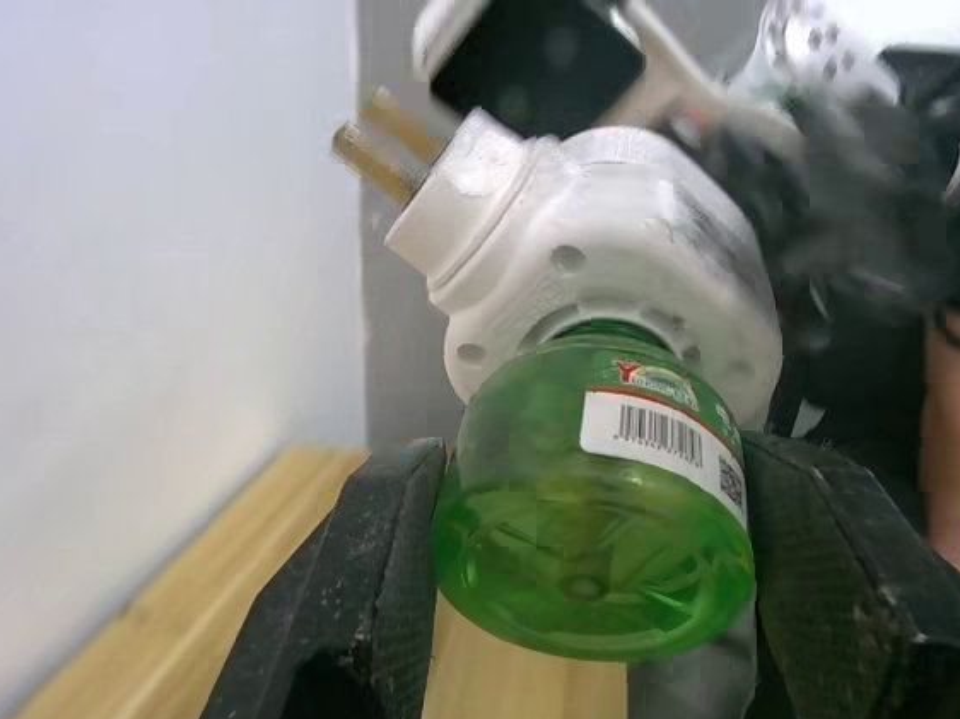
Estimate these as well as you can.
### depth from camera for the green bottle at [591, 537]
Report lengths in inches. No need to be exact.
about 3 inches

### Would the green bottle at [591, 537] go between two walls 1 inch apart?
no

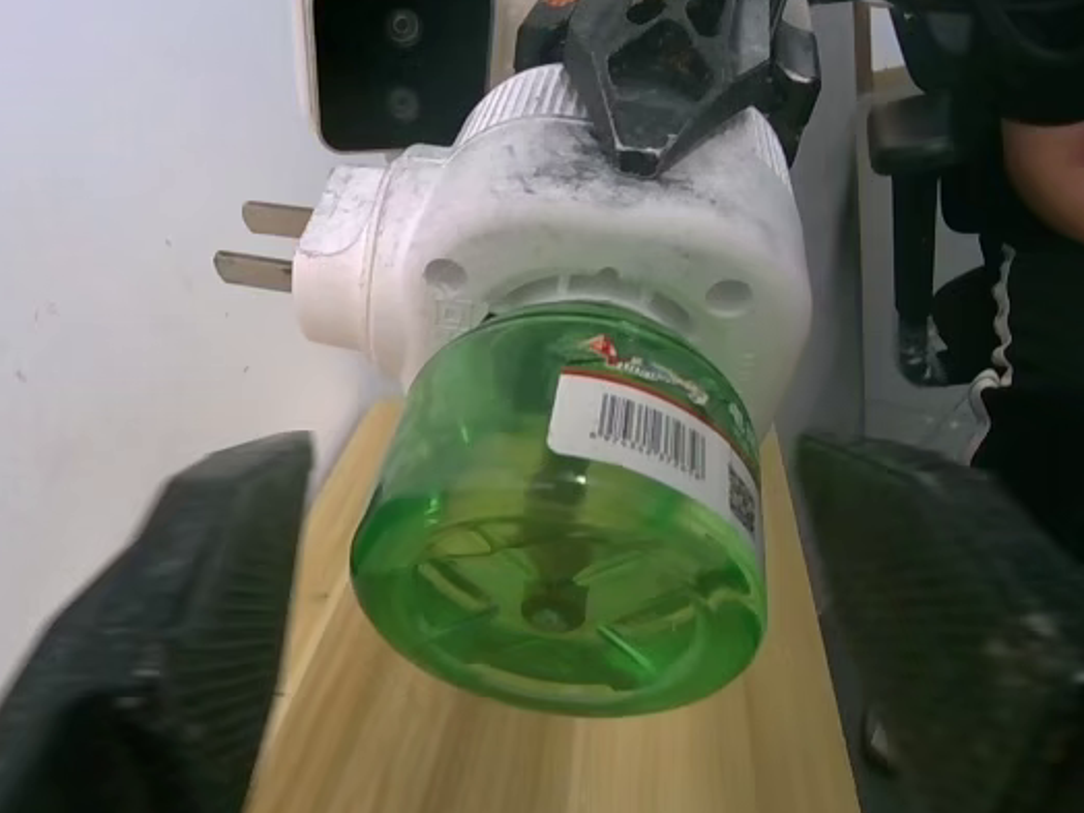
### depth from camera for the green liquid bottle at [557, 549]
Report lengths in inches. No need to be exact.
about 3 inches

### Would the green liquid bottle at [557, 549] go between two walls 3 inches apart?
yes

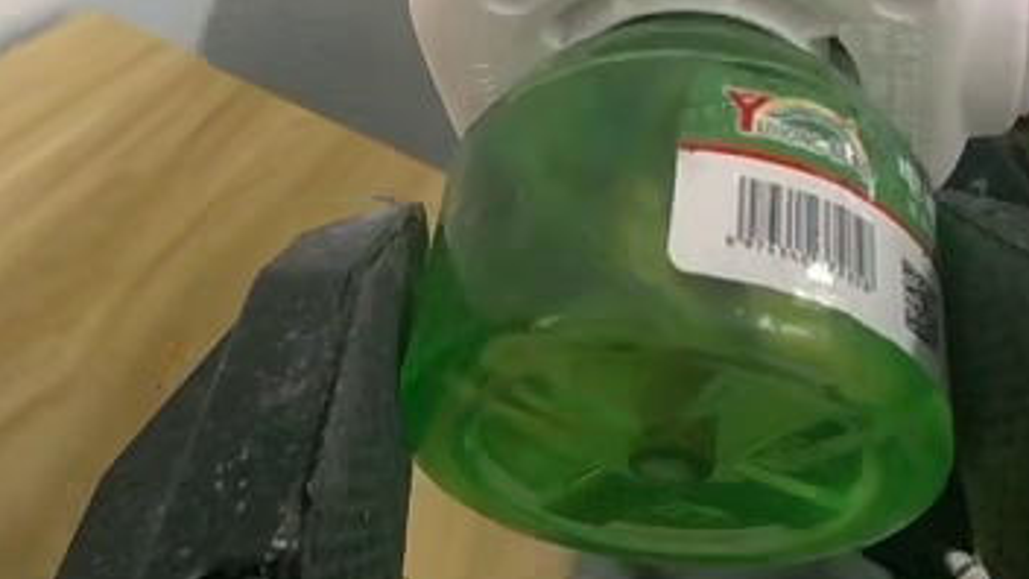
### depth from camera for the translucent green liquid bottle at [676, 358]
Report lengths in inches. No need to be exact.
about 3 inches

### Would the translucent green liquid bottle at [676, 358] go between two walls 0.6 inches apart?
no

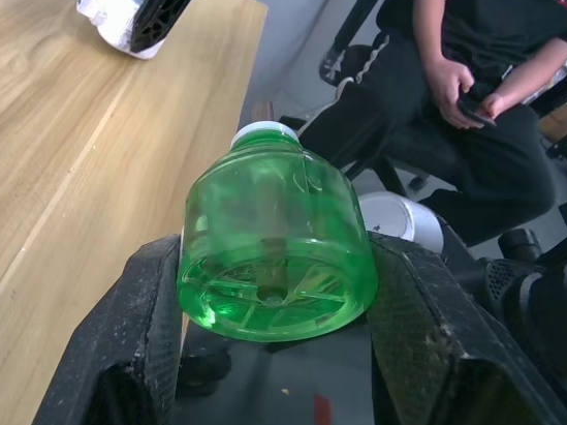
### depth from camera for the green liquid bottle at [277, 266]
Report lengths in inches. No need to be exact.
about 3 inches

